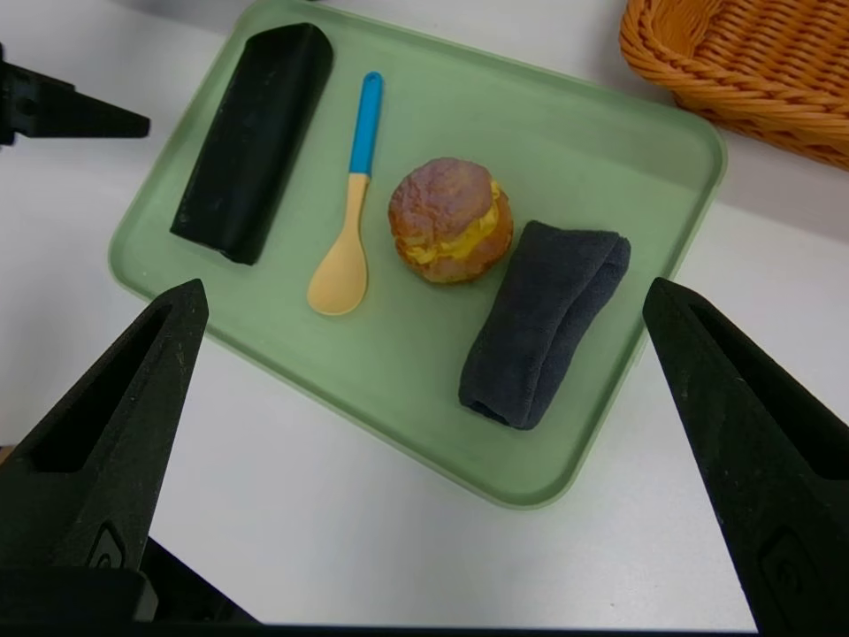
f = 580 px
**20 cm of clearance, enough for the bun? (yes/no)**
Yes

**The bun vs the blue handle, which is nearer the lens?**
The bun

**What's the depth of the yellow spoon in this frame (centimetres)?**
40.0 cm

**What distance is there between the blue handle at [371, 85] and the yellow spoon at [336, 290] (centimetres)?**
15.2 cm

